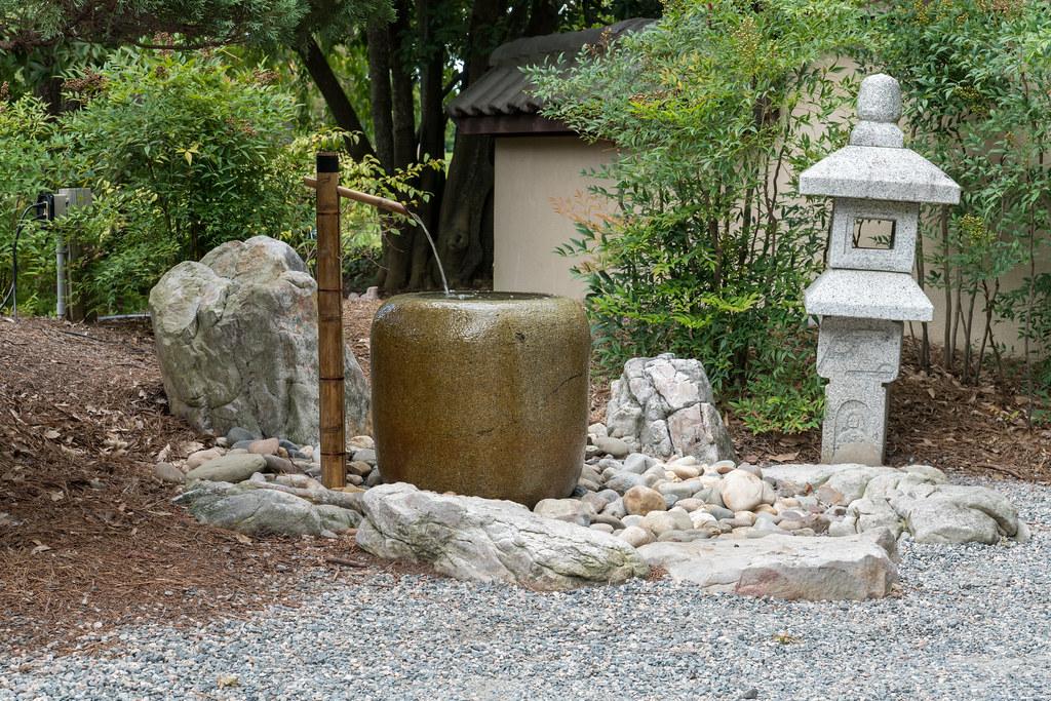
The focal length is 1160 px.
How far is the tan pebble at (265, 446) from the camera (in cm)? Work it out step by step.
Opposite edges: (247, 450), (279, 445)
True span ≈ 16.4 cm
Span in the image = √((279 - 247)² + (450 - 445)²) = 32 px
Depth = focal length × true span / span in the image = 1160 × 16.4 / 32 = 594.5 cm
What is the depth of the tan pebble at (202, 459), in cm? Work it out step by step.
Opposite edges: (186, 467), (224, 450)
True span ≈ 20.9 cm
Span in the image = √((224 - 186)² + (467 - 450)²) = 42 px
Depth = focal length × true span / span in the image = 1160 × 20.9 / 42 = 577.2 cm
